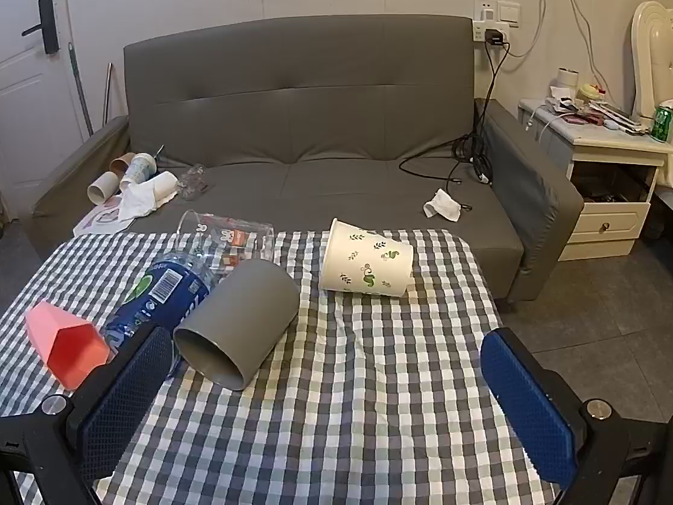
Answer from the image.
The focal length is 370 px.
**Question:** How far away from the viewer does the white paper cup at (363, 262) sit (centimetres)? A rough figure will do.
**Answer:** The depth is 34 centimetres.

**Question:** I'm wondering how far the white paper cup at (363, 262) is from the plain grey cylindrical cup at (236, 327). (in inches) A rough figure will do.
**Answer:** About 5 inches apart.

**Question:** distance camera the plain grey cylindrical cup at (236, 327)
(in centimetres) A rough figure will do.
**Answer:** 27 centimetres.

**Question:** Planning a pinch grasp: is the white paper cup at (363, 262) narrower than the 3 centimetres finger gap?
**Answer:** no

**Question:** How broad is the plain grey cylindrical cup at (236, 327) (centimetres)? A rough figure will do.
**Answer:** I'd say 7 centimetres.

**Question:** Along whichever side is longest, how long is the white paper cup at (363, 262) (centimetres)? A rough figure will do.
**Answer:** I make the white paper cup at (363, 262) about 8 centimetres.

